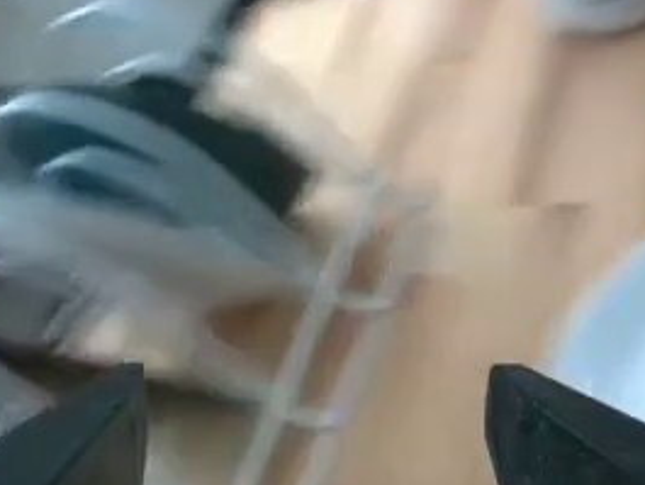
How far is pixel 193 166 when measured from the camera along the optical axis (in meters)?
0.412

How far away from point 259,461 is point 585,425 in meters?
0.352

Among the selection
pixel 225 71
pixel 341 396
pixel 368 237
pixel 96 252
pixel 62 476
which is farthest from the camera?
pixel 225 71

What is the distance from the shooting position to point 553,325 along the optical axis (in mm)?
384

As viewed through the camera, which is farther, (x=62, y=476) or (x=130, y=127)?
(x=130, y=127)

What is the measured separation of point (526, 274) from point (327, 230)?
141 mm

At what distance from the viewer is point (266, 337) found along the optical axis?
47.4 cm

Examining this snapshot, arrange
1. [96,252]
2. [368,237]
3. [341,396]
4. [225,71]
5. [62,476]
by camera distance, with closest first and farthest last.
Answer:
1. [62,476]
2. [96,252]
3. [341,396]
4. [368,237]
5. [225,71]

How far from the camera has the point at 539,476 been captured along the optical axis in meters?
0.092

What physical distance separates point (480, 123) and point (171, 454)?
27.3 cm

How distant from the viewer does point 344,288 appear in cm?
46.7

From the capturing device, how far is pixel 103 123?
15.75 inches

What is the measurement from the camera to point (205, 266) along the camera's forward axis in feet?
1.290

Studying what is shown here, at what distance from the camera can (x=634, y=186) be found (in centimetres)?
41.0

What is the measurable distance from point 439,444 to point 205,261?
0.142 meters

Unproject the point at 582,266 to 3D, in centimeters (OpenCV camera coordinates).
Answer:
(12.5, 1.2, 39.7)

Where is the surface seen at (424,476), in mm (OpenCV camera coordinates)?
(46, 108, 368)

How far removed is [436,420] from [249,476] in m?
0.107

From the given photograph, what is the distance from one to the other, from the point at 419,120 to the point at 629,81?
0.129m

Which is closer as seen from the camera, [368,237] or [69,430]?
[69,430]

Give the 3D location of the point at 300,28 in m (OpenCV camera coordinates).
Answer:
(-0.021, -0.185, 0.686)

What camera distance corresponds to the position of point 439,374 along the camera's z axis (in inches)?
15.68

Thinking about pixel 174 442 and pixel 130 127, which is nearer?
pixel 130 127
